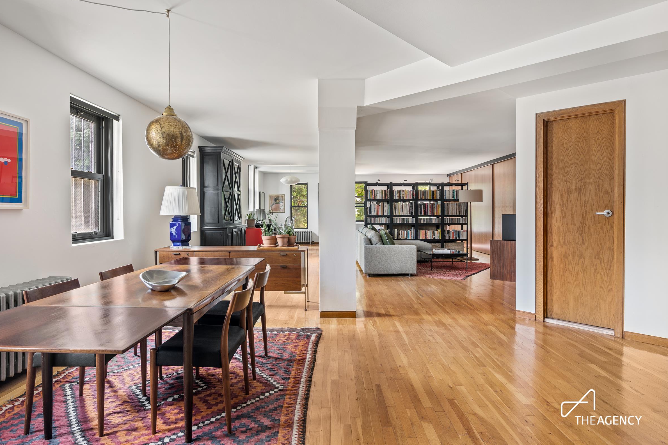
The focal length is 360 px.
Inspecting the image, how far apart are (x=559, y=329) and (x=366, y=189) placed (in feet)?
18.0

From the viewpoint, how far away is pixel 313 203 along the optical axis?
41.0ft

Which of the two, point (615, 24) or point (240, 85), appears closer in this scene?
point (615, 24)

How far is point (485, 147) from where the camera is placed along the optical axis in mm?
7372

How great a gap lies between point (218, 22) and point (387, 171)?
9161mm

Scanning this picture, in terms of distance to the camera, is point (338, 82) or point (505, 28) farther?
point (338, 82)

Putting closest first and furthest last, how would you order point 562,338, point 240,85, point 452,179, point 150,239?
point 562,338 → point 240,85 → point 150,239 → point 452,179

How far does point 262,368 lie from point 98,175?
281cm

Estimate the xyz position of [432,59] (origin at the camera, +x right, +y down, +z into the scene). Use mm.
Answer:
(920, -1525, 3383)

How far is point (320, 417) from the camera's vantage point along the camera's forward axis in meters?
2.07

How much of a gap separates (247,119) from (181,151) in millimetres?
3034

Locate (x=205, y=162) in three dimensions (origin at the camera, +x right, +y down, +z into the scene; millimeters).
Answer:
(-2346, -1087, 6578)

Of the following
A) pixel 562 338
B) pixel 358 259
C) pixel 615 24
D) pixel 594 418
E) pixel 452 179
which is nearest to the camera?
pixel 594 418

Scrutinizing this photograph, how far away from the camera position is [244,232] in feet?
26.2

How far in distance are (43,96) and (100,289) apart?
196cm

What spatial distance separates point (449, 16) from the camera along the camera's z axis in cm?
245

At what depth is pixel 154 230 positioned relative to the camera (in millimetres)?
4883

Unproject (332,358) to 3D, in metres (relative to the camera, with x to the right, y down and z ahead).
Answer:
(-0.01, 1.09, 2.91)

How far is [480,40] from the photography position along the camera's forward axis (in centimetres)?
280

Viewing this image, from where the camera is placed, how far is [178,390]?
237 centimetres

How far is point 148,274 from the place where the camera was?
2390 mm

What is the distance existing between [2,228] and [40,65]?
138cm
